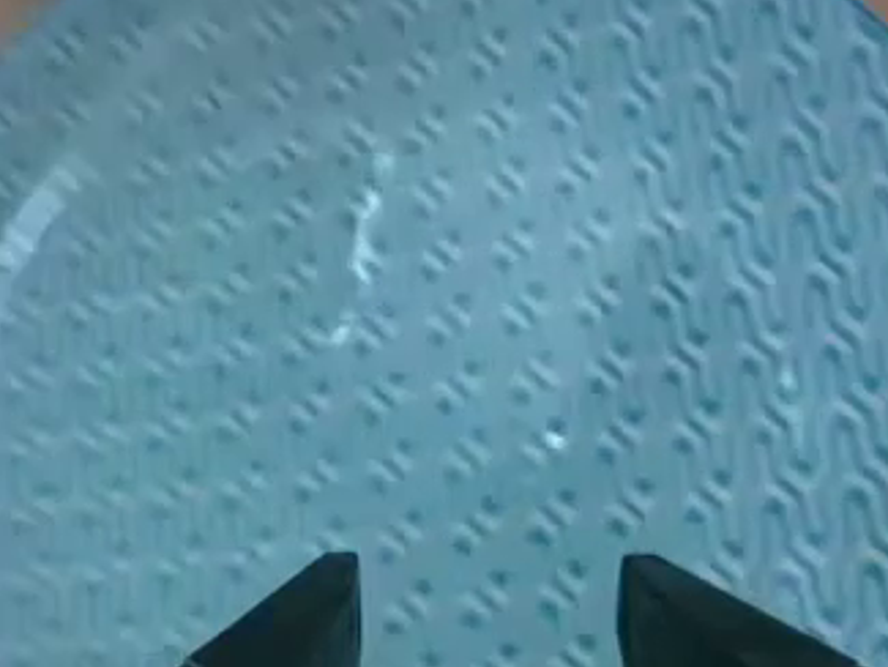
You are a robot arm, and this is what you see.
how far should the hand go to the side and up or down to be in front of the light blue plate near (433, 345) Go 0.3 inches left and 0.6 inches up.
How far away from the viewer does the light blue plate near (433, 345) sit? Its depth is about 6.3 inches.
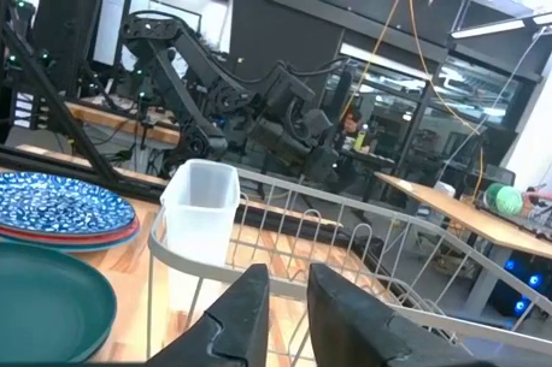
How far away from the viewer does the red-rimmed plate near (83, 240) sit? Its depth is about 17.6 inches.
